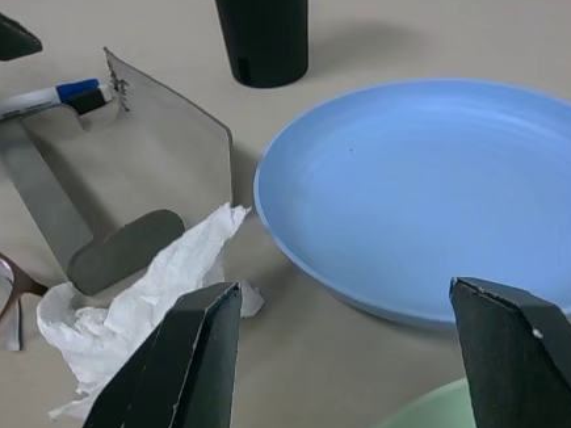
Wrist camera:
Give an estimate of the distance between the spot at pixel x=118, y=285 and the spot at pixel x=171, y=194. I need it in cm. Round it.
approx. 7 centimeters
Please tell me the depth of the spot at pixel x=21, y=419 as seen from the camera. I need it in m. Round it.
approx. 0.20 meters
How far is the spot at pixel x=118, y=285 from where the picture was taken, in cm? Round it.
approx. 24 centimeters
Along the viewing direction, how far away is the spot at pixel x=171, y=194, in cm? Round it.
approx. 29 centimeters
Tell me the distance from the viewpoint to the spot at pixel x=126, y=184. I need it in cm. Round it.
approx. 31 centimeters
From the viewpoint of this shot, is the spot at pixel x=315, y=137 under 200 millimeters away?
no
